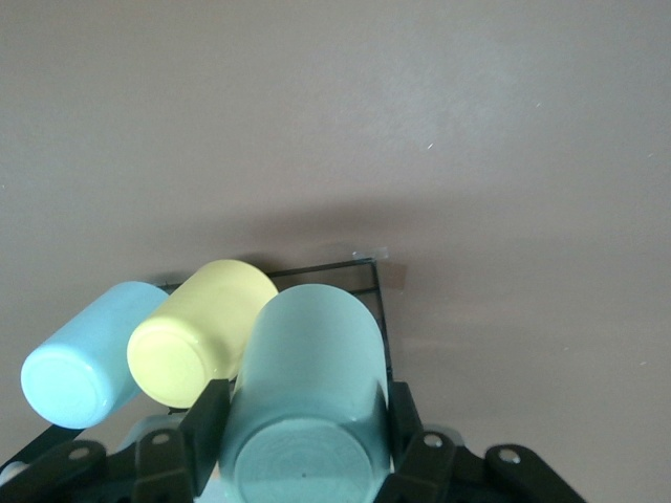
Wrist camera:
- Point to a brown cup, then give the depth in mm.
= Brown cup not visible.
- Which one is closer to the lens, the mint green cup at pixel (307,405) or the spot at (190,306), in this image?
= mint green cup at pixel (307,405)
